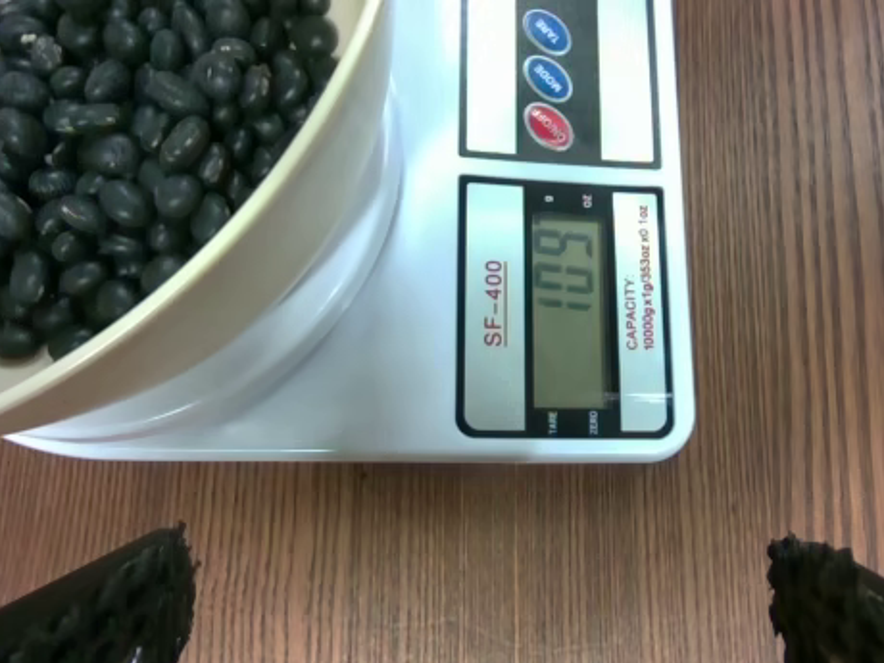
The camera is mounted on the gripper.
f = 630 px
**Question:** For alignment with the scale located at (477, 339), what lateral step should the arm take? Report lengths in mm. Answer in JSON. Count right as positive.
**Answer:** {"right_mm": -4}

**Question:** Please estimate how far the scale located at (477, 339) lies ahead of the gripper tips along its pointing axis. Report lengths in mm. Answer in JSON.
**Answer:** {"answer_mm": 71}

